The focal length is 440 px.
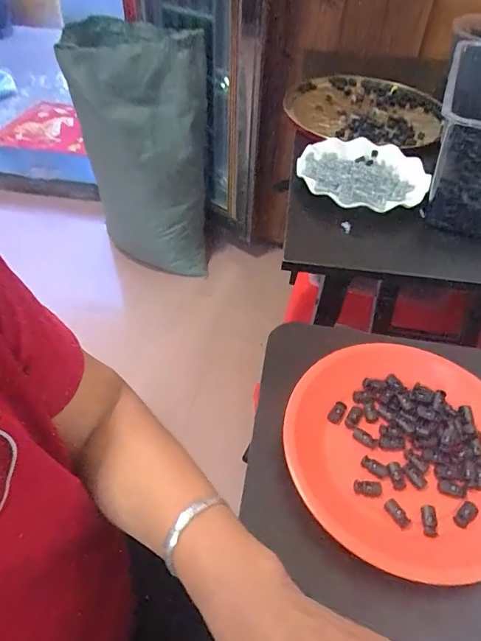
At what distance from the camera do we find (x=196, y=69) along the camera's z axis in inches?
48.81

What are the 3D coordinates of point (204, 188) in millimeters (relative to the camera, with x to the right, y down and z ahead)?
(-125, -460, 1548)

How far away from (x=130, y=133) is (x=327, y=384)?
111.7 cm

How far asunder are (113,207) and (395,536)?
55.86 inches

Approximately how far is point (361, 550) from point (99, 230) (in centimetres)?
196.0

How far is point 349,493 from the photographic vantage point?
34.4cm

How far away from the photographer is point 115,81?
3.869 feet

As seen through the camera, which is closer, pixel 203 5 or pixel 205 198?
pixel 203 5

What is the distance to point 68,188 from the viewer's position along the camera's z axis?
1.85 metres

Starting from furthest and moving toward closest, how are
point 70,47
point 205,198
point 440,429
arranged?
point 205,198
point 70,47
point 440,429

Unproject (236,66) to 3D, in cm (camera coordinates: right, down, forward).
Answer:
(-1.1, -71.2, 124.1)

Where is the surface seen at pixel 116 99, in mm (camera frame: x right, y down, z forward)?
(-337, -600, 1199)

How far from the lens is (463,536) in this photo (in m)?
0.33

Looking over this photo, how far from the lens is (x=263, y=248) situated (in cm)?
170.1

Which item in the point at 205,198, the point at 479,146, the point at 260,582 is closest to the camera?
the point at 260,582

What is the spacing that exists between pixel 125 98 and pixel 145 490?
117.3 cm

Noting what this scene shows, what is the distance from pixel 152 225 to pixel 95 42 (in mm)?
536

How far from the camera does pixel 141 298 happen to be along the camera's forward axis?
183.0 cm

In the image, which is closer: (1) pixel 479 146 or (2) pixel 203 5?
(1) pixel 479 146

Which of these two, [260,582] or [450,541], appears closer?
[260,582]

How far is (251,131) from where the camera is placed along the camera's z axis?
1.45m

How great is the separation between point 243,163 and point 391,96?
2.436 ft

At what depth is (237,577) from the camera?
0.24 m
